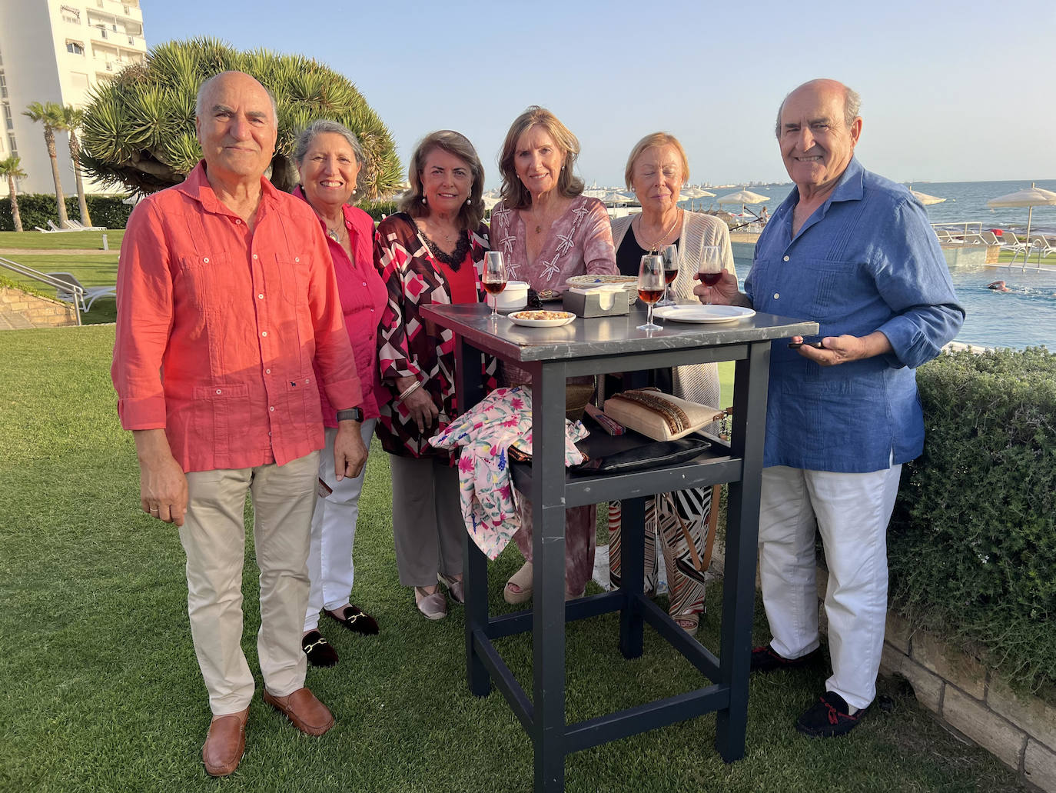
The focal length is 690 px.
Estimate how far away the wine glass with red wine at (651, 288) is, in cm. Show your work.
Edge pixels: (651, 253), (651, 331)
Physical size ≈ 22.3 cm
Apparent size = 331 - 253 = 78 px
Depth = focal length × physical size / apparent size = 690 × 22.3 / 78 = 197.3 cm
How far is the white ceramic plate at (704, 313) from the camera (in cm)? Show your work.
Edge pixels: (653, 313), (755, 313)
Physical size ≈ 31.2 cm
Apparent size = 755 - 653 = 102 px
Depth = focal length × physical size / apparent size = 690 × 31.2 / 102 = 211.1 cm
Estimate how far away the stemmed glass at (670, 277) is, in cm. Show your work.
Edge pixels: (670, 244), (667, 305)
Physical size ≈ 18.4 cm
Apparent size = √((670 - 667)² + (305 - 244)²) = 61 px
Depth = focal length × physical size / apparent size = 690 × 18.4 / 61 = 208.1 cm
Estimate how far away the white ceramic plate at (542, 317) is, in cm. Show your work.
Edge pixels: (508, 317), (576, 317)
Physical size ≈ 19.6 cm
Apparent size = 576 - 508 = 68 px
Depth = focal length × physical size / apparent size = 690 × 19.6 / 68 = 198.9 cm
